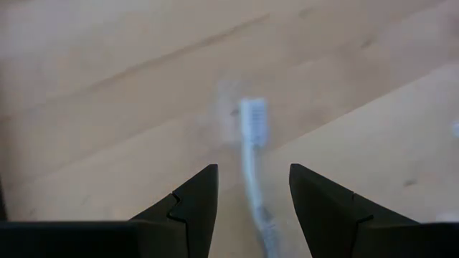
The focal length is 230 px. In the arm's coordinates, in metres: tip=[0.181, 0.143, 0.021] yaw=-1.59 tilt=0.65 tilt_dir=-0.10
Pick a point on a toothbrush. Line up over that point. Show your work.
Toothbrush: at (252, 153)
Where the gripper would land: (244, 179)
Offset right in the image ≈ 0.005 m
Offset up in the image ≈ 0.016 m
Image right, in the arm's axes = (cos(yaw), sin(yaw)) = (cos(-1.59), sin(-1.59)) = (-0.019, -1.000)
Image up, in the arm's axes = (-sin(yaw), cos(yaw)) = (1.000, -0.019)
Move = offset right * image right + offset up * image up = 0.005 * (-0.019, -1.000) + 0.016 * (1.000, -0.019) = (0.016, -0.005) m
Goal = tip + move = (0.181, 0.143) + (0.016, -0.005) = (0.197, 0.138) m
Length of the move = sqrt(0.016^2 + (-0.005)^2) = 0.017 m
Lined up before the move (within 0.02 m)? 0.017 < 0.02, so yes
